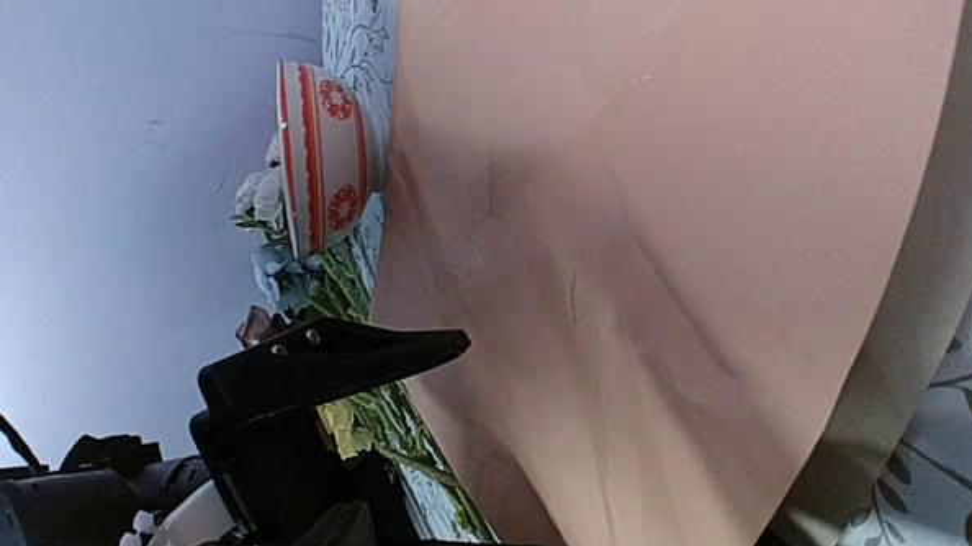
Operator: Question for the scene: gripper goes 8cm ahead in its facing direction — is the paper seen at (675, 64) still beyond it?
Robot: nope
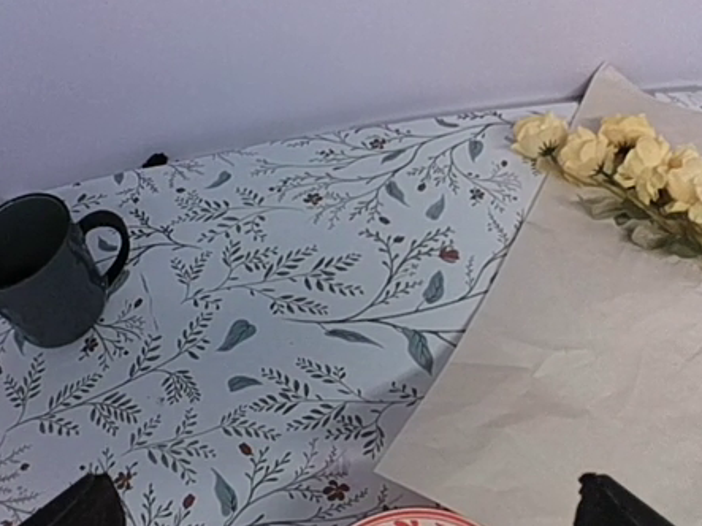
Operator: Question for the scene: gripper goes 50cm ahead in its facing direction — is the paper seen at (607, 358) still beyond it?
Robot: nope
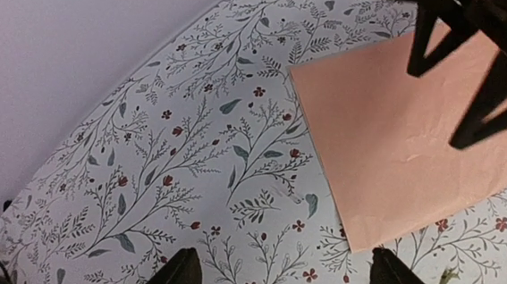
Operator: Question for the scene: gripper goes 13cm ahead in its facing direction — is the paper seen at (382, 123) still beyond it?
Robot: yep
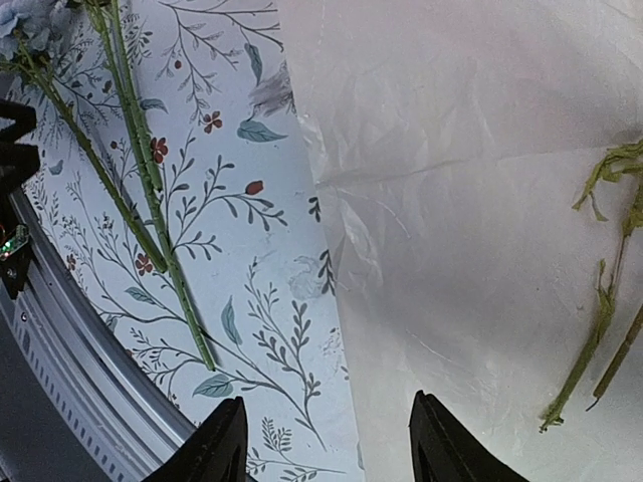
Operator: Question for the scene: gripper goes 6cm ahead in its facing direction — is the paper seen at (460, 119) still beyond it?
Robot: yep
